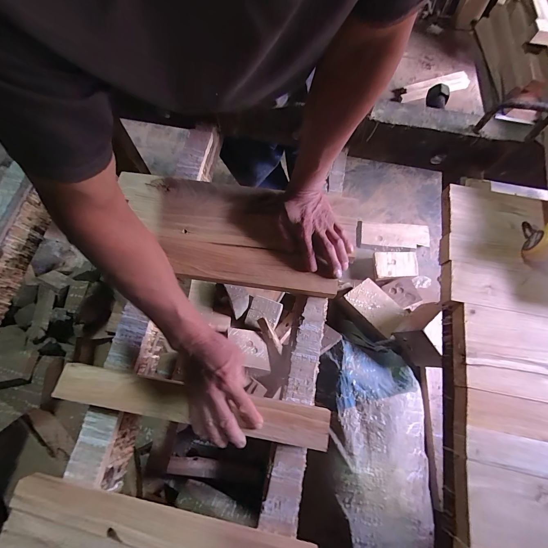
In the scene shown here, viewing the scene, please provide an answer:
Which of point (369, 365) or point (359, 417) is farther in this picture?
point (369, 365)

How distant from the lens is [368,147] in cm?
63.7

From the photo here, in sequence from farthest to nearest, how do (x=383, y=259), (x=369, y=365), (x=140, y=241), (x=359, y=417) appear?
1. (x=383, y=259)
2. (x=369, y=365)
3. (x=359, y=417)
4. (x=140, y=241)

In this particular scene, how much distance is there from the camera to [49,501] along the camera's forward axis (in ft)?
1.314

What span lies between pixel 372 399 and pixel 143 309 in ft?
2.372

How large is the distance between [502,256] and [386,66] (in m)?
0.419

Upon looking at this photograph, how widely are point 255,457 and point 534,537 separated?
2.490 ft

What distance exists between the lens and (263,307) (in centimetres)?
111.6

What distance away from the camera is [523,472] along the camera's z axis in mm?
420

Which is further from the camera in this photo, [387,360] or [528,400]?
[387,360]

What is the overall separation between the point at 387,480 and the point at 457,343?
48.4 centimetres

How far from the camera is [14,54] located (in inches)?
6.81

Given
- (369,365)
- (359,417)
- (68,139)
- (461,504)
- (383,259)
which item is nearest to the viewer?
(68,139)

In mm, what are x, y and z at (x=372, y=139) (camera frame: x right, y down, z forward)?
(215, -293, 620)

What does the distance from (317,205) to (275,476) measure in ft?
1.466

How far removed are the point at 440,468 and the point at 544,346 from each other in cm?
62.7

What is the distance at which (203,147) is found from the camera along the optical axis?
24.57 inches

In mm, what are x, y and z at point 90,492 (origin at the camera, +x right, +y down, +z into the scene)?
(-264, 314, 409)

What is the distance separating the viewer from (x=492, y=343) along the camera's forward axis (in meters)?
0.464

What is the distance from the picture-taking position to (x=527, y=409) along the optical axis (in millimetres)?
442

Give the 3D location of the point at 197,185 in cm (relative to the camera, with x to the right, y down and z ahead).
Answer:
(-15.1, -17.5, 56.1)

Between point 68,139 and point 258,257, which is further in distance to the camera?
point 258,257

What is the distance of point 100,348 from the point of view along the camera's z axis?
1.021 m
